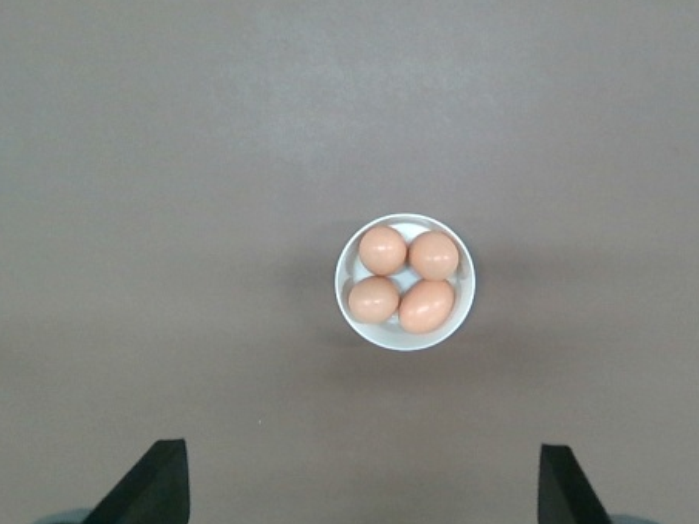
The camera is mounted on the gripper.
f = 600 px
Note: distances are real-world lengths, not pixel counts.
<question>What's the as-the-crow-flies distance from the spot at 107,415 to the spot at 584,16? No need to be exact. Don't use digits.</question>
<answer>fifty-eight centimetres</answer>
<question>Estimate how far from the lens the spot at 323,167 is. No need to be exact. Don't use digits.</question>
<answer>fifty-five centimetres</answer>
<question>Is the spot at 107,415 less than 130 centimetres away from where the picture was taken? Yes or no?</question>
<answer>yes</answer>
